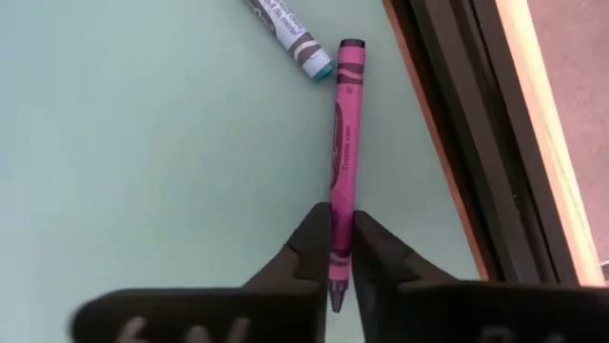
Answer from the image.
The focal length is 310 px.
[INFO] camera range to the point at (220,258): 111 mm
[INFO] depth at the purple-pink crayon seen at (343,143): 99 mm
[INFO] the grey-blue crayon seen at (284,27) camera range: 90 mm
[INFO] the purple-pink crayon seen at (343,143) ↔ the grey-blue crayon seen at (284,27) distance: 39 mm
